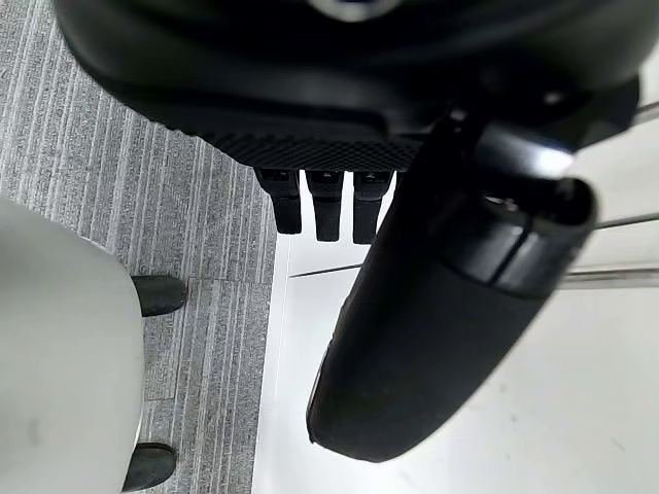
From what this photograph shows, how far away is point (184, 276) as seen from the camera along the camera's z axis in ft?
1.818

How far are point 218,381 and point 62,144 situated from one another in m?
0.476

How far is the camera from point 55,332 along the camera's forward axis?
0.155 meters

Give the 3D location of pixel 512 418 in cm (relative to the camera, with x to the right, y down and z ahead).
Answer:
(9.0, 8.3, 16.4)

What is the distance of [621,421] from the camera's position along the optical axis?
0.123 meters

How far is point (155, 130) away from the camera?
0.553 m

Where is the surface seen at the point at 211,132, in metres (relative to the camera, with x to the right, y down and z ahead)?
(-0.026, -0.026, 0.061)

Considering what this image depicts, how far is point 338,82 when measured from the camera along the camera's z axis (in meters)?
0.042

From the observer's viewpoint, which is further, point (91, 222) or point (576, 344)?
point (91, 222)

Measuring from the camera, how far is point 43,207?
476 millimetres

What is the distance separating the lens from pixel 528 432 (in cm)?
15.6

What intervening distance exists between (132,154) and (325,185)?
564 mm

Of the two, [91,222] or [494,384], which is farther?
[91,222]

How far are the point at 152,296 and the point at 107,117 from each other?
321mm

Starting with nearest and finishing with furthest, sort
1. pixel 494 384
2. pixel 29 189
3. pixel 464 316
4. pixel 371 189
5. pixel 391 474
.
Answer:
1. pixel 464 316
2. pixel 371 189
3. pixel 494 384
4. pixel 391 474
5. pixel 29 189

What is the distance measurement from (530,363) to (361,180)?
0.425 feet

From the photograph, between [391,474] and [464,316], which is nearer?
[464,316]

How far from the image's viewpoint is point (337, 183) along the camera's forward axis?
0.428 ft

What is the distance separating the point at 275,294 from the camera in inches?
23.49

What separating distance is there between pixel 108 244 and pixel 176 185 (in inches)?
5.86

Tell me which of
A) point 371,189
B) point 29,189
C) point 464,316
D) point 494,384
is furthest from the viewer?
point 29,189

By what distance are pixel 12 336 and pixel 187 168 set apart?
503 mm

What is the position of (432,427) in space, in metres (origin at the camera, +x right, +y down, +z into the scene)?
(0.018, 0.033, 0.062)
